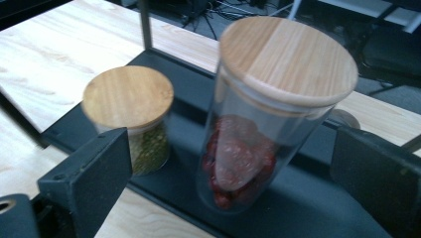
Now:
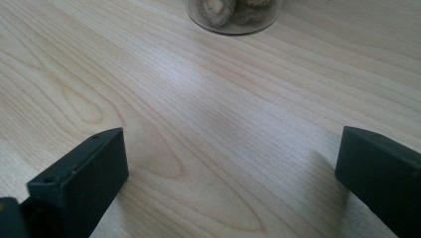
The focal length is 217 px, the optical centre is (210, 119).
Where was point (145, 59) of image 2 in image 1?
out of view
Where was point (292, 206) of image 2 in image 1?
out of view
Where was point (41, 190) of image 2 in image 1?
on the gripper
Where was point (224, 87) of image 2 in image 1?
out of view
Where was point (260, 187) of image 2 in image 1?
out of view
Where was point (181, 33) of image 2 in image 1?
out of view
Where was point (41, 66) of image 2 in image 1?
out of view
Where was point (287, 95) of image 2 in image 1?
out of view
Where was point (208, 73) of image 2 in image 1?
out of view
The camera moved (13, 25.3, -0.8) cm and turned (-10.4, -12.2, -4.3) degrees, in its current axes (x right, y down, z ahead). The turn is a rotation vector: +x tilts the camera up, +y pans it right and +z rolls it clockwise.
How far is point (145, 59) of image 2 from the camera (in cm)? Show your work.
In image 1: out of view, so can't triangulate
Estimated depth ≈ 10.6 cm
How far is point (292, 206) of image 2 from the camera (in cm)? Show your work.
In image 1: out of view, so can't triangulate
Estimated depth ≈ 7.4 cm
